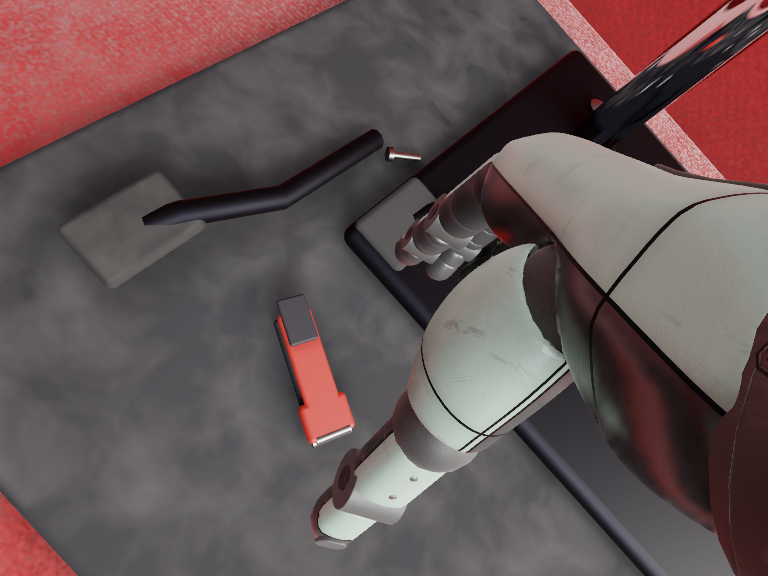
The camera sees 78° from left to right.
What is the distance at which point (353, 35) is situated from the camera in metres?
0.48

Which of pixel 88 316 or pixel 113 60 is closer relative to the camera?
pixel 88 316

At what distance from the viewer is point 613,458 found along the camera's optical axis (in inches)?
16.27

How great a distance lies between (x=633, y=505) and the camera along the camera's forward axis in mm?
407

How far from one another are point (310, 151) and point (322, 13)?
0.16 metres

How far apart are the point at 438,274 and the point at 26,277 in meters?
0.28

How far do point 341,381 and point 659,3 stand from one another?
1434 mm

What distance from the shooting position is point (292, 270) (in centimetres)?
38.6

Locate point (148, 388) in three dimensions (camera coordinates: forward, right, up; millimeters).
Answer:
(326, -161, -69)

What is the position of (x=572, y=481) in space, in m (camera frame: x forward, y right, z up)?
(0.397, 0.157, -0.161)

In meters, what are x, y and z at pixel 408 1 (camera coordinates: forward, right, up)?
(0.519, 0.027, 0.312)

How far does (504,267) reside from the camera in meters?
0.09

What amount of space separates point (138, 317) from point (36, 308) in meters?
0.06

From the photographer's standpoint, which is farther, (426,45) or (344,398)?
(426,45)

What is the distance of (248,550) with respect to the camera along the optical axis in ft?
1.05

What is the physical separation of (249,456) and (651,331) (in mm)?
324

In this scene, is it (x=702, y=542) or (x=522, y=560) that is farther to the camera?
(x=702, y=542)

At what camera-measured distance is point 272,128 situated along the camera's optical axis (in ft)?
1.37

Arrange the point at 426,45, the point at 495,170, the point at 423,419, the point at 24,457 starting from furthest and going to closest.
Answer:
1. the point at 426,45
2. the point at 24,457
3. the point at 495,170
4. the point at 423,419

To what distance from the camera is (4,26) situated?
38.5cm

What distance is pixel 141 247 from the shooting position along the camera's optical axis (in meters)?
0.33

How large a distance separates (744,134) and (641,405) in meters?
1.64

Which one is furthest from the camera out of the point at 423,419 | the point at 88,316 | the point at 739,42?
the point at 739,42
